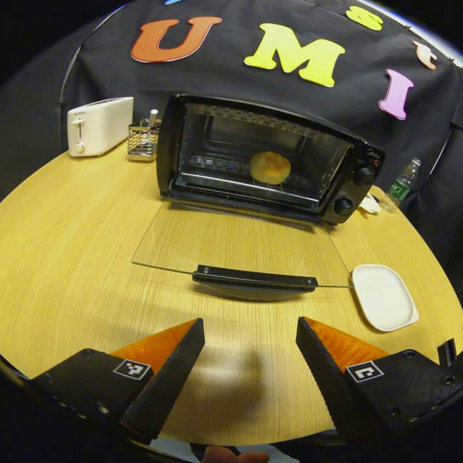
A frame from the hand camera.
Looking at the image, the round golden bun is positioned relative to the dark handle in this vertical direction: up.
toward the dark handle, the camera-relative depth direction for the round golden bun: closer
